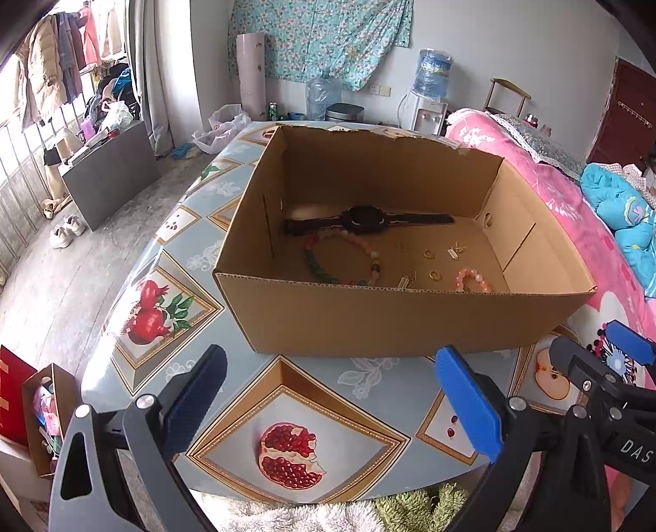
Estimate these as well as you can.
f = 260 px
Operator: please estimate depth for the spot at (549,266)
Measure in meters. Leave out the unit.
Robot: 0.193
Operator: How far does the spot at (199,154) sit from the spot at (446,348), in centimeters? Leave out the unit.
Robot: 176.7
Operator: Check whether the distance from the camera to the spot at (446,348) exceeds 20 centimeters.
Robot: No.
